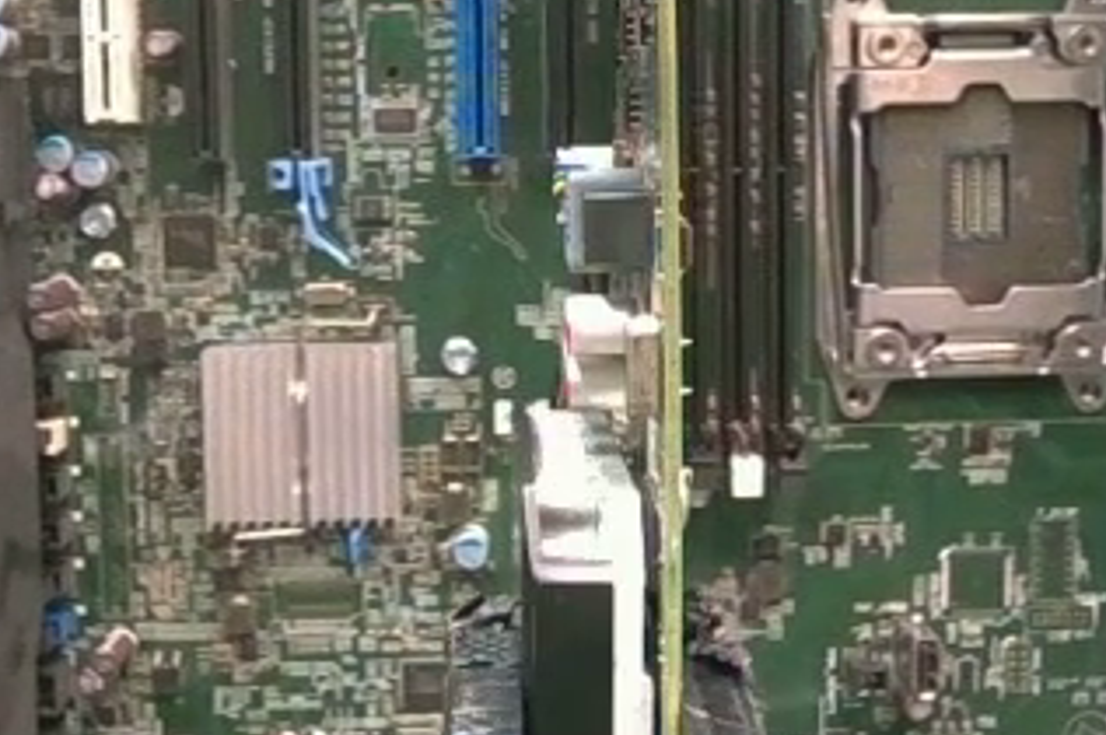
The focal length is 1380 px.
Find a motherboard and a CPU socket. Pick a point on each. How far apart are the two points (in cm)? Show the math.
Motherboard: at (1013, 211), depth ≈ 32.0 cm
CPU socket: at (974, 131), depth ≈ 31.8 cm
Offset across the image ≈ 2.1 cm
Depth offset = 32.0 − 31.8 = 0.2 cm
Straight-line distance = √(offset across the image² + depth offset²) = √(2.1² + 0.2²) = 2.1 cm
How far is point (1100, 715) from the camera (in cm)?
33.2
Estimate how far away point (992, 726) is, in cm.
33.1
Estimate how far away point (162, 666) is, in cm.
32.2
